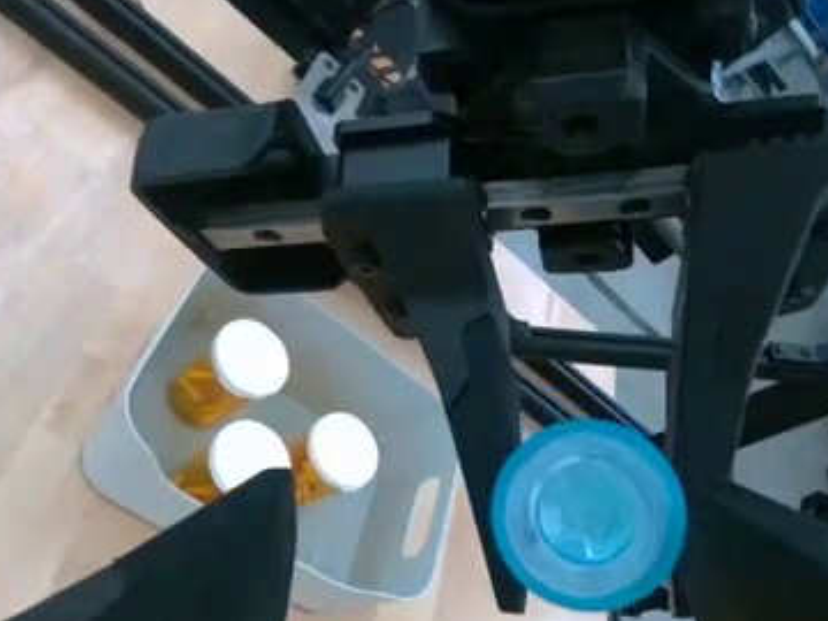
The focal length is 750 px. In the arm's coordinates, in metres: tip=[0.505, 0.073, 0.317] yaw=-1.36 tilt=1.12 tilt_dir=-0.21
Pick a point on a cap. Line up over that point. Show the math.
Cap: pixel (589, 497)
Where the gripper would land: (488, 504)
Gap right in the image ≈ 0.007 m
Gap up in the image ≈ -0.001 m
Image right, in the arm's axes = (cos(yaw), sin(yaw)) = (cos(-1.36), sin(-1.36)) = (0.209, -0.978)
Image up, in the arm's axes = (-sin(yaw), cos(yaw)) = (0.978, 0.209)
Move = gap right × image right + gap up × image up = 0.007 × (0.209, -0.978) + (-0.001) × (0.978, 0.209) = (0.000, -0.007) m
New position = tip + move = (0.505, 0.073) + (0.000, -0.007) = (0.505, 0.066) m
Length of the move = √(0.000² + (-0.007)²) = 0.007 m
Already lined up (within 0.02 m)? 0.007 < 0.02, so yes
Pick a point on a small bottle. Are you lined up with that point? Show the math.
Small bottle: pixel (238, 376)
Where the gripper would land: (488, 504)
Gap right in the image ≈ 0.063 m (measured parallel to the ground, though from here the point appears left of the landing spot)
Gap up in the image ≈ 0.181 m
Image right, in the arm's axes = (cos(yaw), sin(yaw)) = (cos(-1.36), sin(-1.36)) = (0.209, -0.978)
Image up, in the arm's axes = (-sin(yaw), cos(yaw)) = (0.978, 0.209)
Move = gap right × image right + gap up × image up = 0.063 × (0.209, -0.978) + 0.181 × (0.978, 0.209) = (0.190, -0.024) m
New position = tip + move = (0.505, 0.073) + (0.190, -0.024) = (0.695, 0.049) m
Length of the move = √(0.190² + (-0.024)²) = 0.192 m
Lined up (within 0.02 m)? 0.192 ≥ 0.02, so no
